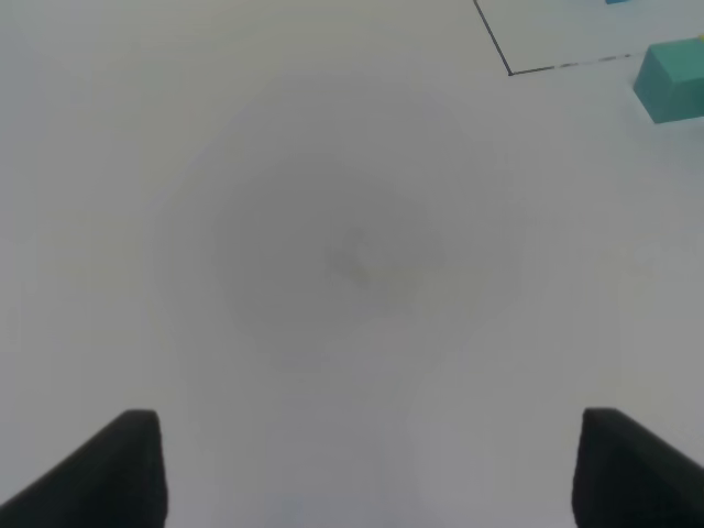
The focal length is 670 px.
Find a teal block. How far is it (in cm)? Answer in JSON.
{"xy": [673, 80], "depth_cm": 46.0}
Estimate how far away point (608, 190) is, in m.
0.45
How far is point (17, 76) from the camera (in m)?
0.55
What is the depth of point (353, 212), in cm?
44.8
